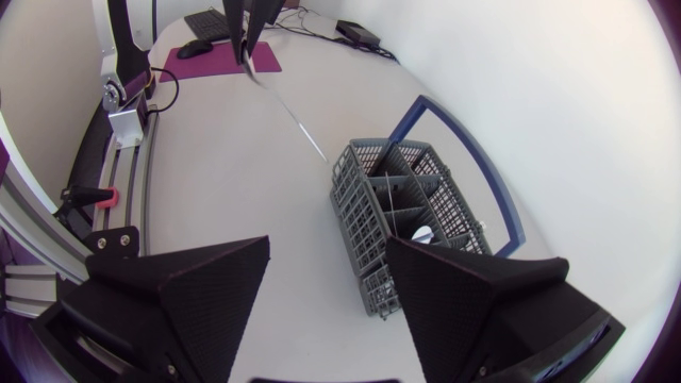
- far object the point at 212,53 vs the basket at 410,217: the point at 212,53
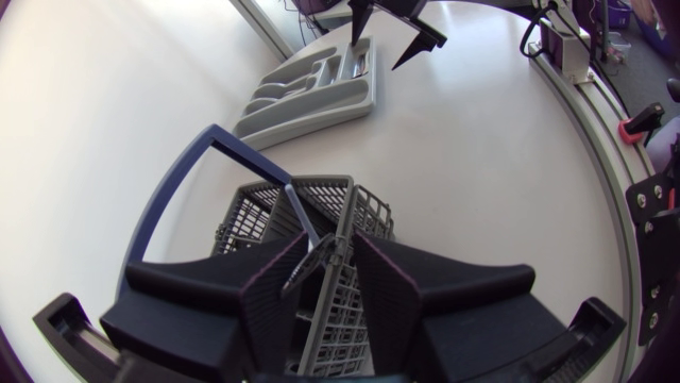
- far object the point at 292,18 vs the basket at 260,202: the point at 292,18
